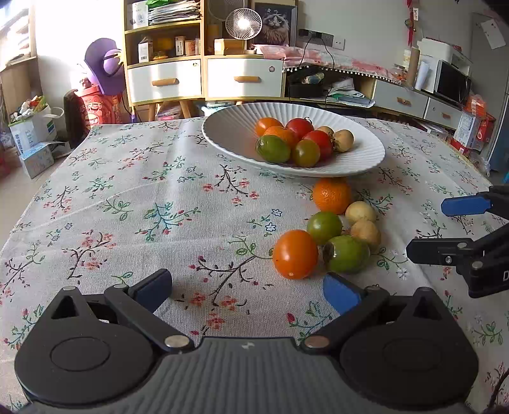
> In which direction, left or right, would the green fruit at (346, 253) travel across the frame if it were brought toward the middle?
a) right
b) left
b
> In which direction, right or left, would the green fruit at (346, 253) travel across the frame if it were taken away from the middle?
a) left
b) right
b
